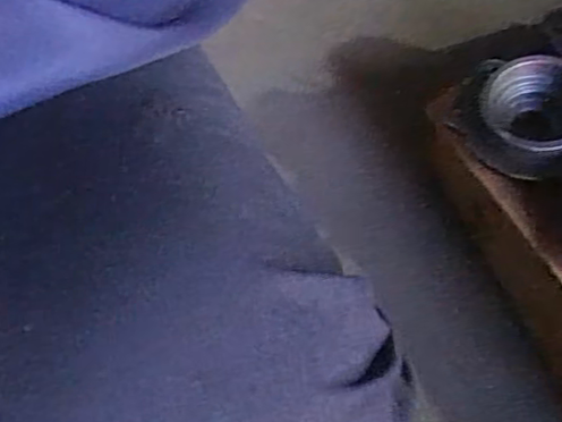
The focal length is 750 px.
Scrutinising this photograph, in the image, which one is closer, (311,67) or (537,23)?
(537,23)

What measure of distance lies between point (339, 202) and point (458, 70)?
19.7 cm

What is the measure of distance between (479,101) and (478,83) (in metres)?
0.027

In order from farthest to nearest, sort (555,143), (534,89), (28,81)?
(534,89), (555,143), (28,81)

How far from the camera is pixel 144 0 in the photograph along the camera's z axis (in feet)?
0.697

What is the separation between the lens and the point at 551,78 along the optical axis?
629 mm

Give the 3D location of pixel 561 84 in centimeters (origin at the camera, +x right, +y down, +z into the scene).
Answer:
(22.7, -10.2, 61.7)

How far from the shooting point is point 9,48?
19.5cm

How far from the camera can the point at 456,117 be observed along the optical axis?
619 millimetres

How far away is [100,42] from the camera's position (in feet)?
0.677

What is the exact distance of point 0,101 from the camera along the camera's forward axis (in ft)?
0.647

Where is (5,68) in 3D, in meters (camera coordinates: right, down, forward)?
(-0.072, -0.037, 0.195)

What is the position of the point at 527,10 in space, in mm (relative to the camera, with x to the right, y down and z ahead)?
(259, -210, 800)

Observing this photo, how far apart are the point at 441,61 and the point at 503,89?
25.2cm

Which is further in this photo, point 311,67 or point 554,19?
point 311,67

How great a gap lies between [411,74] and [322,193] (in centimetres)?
18.0

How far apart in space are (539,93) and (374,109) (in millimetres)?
281

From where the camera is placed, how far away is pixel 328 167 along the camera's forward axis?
0.860 meters

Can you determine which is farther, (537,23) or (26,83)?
(537,23)

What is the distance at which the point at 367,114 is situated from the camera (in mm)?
888

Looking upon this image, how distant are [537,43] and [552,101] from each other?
0.169m

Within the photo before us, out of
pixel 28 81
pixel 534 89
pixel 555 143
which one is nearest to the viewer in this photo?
pixel 28 81

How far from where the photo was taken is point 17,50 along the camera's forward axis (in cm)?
19.6
